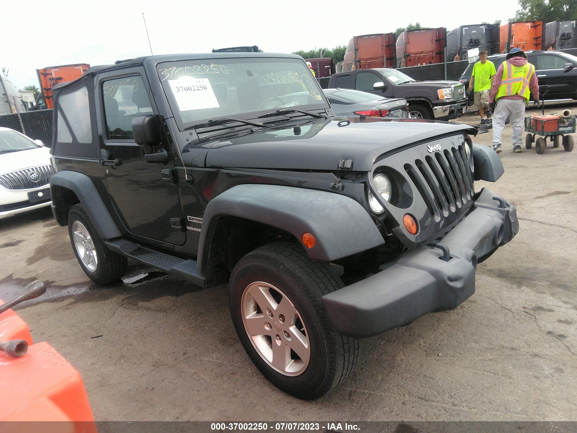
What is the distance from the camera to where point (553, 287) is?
3383 mm

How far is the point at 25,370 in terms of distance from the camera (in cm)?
129

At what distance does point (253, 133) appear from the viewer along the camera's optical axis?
2.98 metres

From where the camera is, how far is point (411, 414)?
2.26m

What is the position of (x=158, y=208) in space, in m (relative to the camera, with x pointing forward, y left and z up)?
(3.29, 0.99, 0.06)

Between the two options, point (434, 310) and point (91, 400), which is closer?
point (434, 310)

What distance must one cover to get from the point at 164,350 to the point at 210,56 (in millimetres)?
2206

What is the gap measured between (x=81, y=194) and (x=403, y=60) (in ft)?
58.3

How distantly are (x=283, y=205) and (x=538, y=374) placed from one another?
1.76 meters

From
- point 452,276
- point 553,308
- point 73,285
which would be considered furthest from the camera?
point 73,285

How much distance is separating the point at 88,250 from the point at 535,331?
153 inches

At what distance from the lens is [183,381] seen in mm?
2715

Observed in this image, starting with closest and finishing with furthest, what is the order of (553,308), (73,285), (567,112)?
(553,308) < (73,285) < (567,112)

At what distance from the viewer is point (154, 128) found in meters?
2.88

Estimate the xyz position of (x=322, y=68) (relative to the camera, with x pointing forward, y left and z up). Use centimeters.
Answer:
(2544, -198, 871)

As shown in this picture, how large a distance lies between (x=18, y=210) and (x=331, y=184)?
656 cm

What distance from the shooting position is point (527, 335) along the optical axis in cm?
283

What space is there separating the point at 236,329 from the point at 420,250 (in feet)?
3.91

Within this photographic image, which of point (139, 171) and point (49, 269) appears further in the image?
point (49, 269)

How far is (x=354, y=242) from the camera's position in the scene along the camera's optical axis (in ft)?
6.60

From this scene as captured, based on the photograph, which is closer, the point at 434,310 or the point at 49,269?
the point at 434,310

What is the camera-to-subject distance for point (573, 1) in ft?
159

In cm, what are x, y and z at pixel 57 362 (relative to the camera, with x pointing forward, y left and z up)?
(135, 72, -46)
